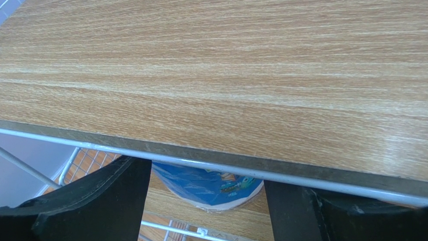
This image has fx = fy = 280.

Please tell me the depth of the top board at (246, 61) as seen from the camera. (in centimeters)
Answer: ~10.1 cm.
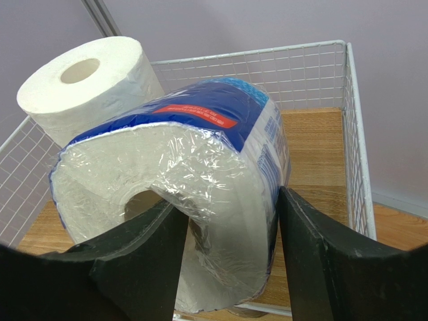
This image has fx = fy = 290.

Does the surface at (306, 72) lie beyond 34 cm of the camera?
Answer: No.
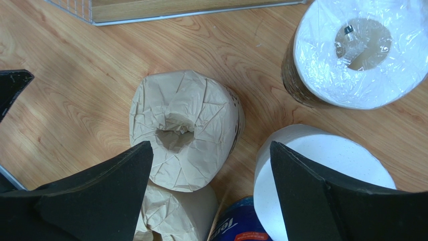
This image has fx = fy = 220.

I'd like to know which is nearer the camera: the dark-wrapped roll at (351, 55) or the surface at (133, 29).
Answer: The dark-wrapped roll at (351, 55).
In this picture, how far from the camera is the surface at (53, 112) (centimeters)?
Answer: ~35.0 cm.
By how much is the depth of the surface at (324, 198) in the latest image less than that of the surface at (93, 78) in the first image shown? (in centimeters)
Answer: 3.8 cm.
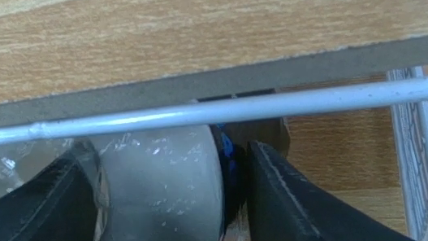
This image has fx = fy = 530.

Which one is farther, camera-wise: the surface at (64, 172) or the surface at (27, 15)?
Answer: The surface at (64, 172).
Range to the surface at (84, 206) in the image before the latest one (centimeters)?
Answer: ~7.1 cm.
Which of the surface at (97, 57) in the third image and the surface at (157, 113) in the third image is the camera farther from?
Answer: The surface at (97, 57) in the third image.
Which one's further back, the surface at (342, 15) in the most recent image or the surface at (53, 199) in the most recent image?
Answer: The surface at (53, 199) in the most recent image.
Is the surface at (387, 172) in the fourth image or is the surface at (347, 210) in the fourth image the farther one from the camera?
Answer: The surface at (387, 172) in the fourth image.
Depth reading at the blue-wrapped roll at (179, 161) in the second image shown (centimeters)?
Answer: ~11.0 cm.
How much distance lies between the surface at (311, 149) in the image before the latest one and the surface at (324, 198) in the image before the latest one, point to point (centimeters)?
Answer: ~11.2 cm.
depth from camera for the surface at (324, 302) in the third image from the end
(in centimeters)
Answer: ~6.9 cm.
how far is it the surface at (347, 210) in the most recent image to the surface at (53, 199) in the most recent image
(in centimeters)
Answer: ~5.4 cm.
